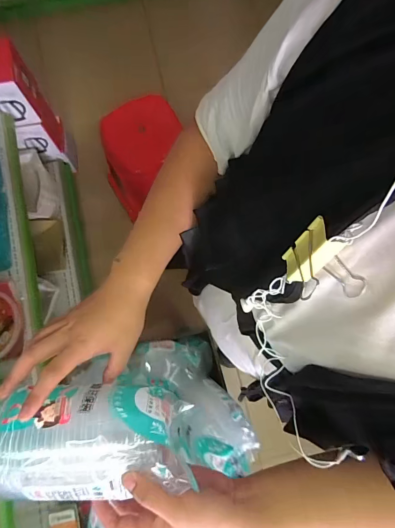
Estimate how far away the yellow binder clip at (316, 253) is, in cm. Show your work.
Endpoints: (311, 223), (311, 296)
Real size ≈ 5.6 cm
Size in the image = 296 - 223 = 73 px
Focal length ≈ 340 px
Depth = focal length · real size / size in the image = 340 · 5.6 / 73 = 26.1 cm
